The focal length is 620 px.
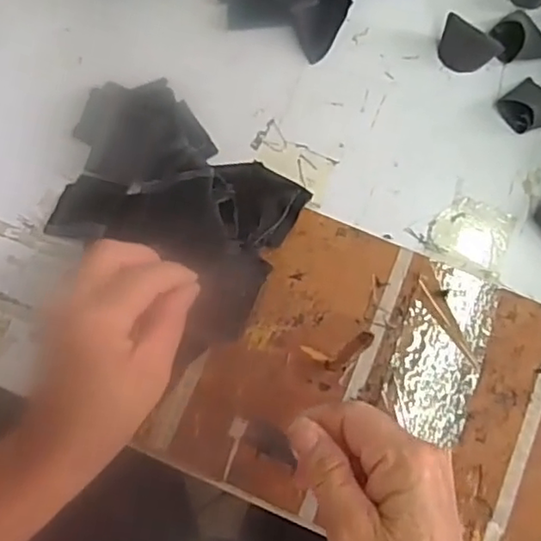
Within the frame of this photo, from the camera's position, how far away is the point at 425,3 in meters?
0.451

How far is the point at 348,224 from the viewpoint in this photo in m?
0.422

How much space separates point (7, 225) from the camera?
1.451 feet

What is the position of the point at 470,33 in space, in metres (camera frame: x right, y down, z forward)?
(0.144, -0.172, 0.424)

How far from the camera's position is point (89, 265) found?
0.315 m

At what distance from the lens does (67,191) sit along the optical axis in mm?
443

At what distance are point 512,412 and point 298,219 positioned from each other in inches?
7.14

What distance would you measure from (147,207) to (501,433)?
0.874 ft

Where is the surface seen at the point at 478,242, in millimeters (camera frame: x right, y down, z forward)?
(144, -21, 427)

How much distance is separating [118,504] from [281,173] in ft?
1.002

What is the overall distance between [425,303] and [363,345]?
0.049m

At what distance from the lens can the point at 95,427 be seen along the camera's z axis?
31.2cm

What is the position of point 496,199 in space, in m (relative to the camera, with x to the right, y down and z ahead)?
(0.159, -0.051, 0.429)

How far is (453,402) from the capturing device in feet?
1.309

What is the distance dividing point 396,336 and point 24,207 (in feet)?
0.895

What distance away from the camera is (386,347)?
408 millimetres

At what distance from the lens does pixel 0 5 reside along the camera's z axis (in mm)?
470
